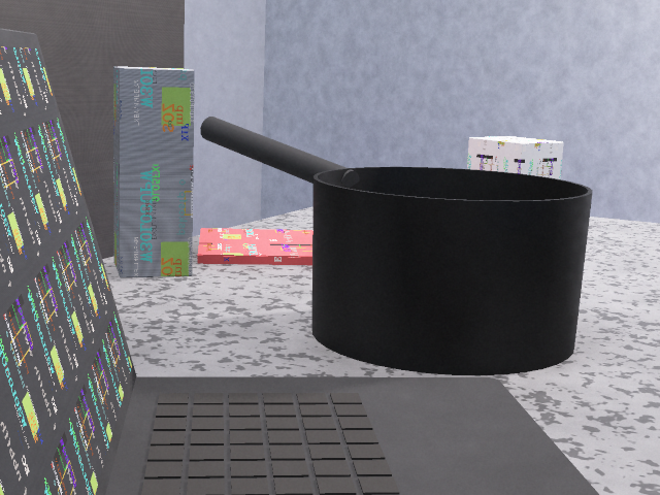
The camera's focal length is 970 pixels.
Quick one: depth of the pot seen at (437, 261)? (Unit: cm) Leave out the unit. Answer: 61.8
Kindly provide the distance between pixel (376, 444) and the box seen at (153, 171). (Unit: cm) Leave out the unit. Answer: 45.7
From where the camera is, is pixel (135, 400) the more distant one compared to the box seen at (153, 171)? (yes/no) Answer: no
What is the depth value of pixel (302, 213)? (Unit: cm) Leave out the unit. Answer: 128.9
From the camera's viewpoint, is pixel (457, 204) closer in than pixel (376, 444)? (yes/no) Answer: no
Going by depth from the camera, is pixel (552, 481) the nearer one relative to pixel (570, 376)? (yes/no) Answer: yes
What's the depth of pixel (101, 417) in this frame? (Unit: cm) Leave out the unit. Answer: 44.2
